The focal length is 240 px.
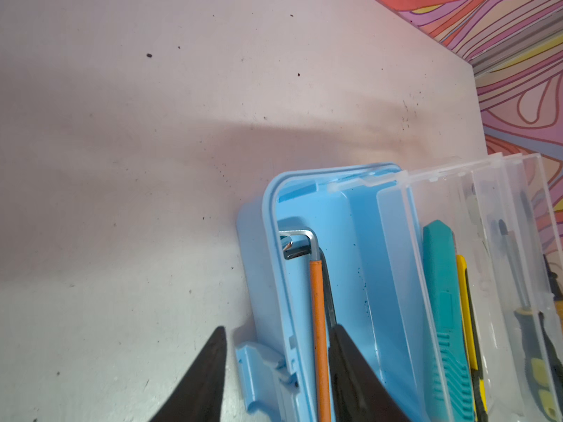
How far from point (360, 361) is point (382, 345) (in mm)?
230

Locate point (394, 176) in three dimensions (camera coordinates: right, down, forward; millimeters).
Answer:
(84, -24, 177)

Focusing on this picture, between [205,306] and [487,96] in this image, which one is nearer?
[205,306]

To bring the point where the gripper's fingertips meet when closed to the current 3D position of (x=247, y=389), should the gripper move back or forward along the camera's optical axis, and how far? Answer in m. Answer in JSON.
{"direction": "forward", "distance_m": 0.085}

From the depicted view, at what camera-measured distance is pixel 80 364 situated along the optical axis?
0.465 feet

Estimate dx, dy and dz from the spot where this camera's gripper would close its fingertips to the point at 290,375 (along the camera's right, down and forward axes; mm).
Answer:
(7, 39, 42)

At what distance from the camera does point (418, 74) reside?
0.409 meters

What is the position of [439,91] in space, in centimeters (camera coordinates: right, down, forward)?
(29.4, -20.8, 44.3)

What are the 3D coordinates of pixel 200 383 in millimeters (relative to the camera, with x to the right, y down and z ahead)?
(-22, 44, 65)

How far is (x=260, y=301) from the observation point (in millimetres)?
171

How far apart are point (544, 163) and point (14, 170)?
31.66 inches

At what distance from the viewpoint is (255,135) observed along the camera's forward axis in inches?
8.83

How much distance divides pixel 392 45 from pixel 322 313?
0.395 m

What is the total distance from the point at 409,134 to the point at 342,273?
0.245m

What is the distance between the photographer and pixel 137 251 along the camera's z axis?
16.3 centimetres

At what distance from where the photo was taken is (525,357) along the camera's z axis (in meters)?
0.209

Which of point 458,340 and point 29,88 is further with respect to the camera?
point 458,340

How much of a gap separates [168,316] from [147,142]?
0.397 feet

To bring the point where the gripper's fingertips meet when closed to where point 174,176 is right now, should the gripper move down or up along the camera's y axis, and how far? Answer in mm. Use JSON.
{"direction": "up", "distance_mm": 75}

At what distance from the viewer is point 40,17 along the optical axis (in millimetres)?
150

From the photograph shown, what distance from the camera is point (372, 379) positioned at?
0.222 feet

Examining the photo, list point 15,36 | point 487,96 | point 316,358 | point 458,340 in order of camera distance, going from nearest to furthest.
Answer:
1. point 15,36
2. point 458,340
3. point 316,358
4. point 487,96

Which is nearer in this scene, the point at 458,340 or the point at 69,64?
the point at 69,64

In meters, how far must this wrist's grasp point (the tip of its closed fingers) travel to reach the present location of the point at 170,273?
0.111

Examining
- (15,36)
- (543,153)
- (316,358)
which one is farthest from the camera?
(543,153)

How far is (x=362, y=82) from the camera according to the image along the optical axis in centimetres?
32.3

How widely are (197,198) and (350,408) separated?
0.526 feet
